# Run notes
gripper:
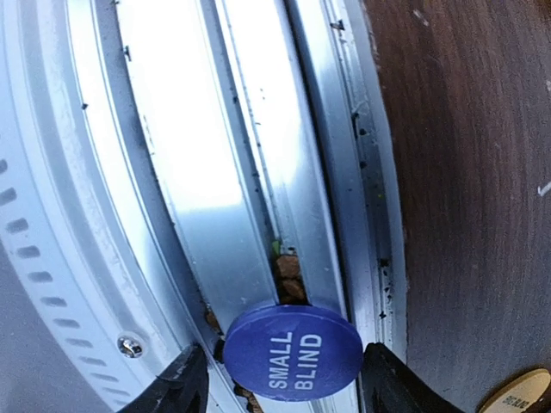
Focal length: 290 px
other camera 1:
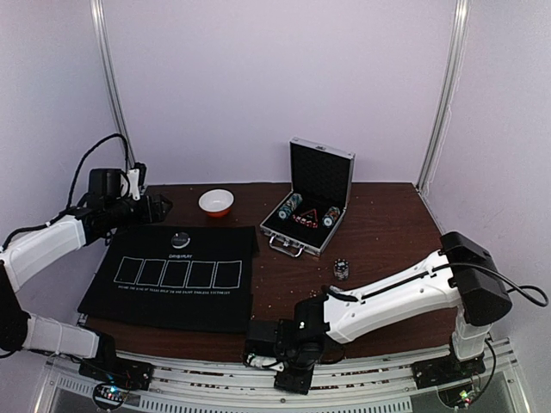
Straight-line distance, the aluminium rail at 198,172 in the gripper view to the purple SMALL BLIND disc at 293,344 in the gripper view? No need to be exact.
55 mm
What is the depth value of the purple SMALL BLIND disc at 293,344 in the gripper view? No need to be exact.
79 mm
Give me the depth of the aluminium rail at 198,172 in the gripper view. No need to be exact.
71 mm
